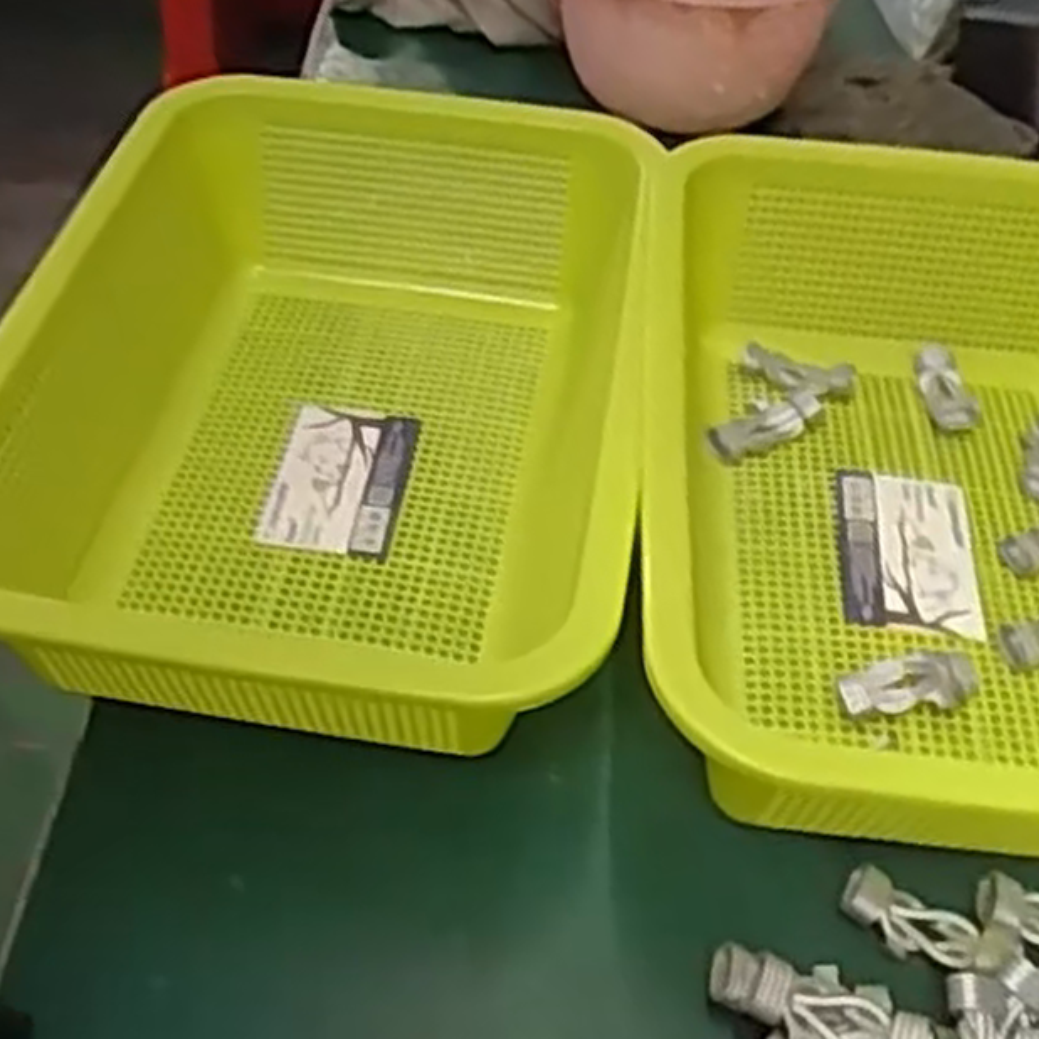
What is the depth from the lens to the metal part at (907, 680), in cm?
38.9
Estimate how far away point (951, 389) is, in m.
0.476
